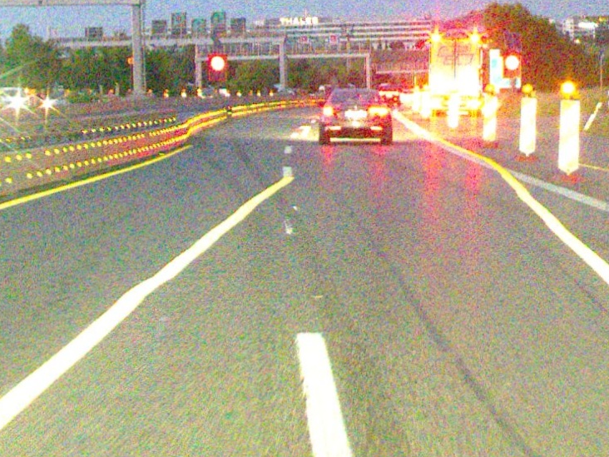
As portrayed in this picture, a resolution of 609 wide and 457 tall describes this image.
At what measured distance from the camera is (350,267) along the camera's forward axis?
23.0 m

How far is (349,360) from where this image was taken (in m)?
15.4

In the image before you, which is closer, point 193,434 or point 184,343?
point 193,434

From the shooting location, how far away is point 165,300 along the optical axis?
1915cm

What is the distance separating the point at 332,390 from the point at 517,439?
201cm

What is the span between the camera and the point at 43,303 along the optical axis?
62.9ft

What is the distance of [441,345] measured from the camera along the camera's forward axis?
16.2m

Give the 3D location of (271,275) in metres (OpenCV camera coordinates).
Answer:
(-0.25, 0.36, 21.90)

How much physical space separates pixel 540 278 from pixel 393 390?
8.09 metres

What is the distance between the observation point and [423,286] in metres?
20.8

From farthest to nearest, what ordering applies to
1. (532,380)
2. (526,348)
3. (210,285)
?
1. (210,285)
2. (526,348)
3. (532,380)

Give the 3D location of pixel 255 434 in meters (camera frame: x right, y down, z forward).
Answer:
(-0.21, 0.87, 12.16)

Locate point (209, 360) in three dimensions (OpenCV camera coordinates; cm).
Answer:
(-51, 70, 1529)

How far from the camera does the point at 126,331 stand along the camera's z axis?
16987 millimetres

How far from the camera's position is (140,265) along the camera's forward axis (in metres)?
23.1

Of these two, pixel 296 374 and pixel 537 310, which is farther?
pixel 537 310

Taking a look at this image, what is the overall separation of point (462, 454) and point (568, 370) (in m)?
3.46

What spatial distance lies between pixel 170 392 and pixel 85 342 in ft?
8.80

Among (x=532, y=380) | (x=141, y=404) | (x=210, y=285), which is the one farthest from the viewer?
(x=210, y=285)

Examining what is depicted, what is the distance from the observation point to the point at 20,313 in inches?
724

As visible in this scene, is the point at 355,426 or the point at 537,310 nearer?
the point at 355,426

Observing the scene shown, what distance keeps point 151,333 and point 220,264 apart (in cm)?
633

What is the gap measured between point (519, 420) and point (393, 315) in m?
5.77
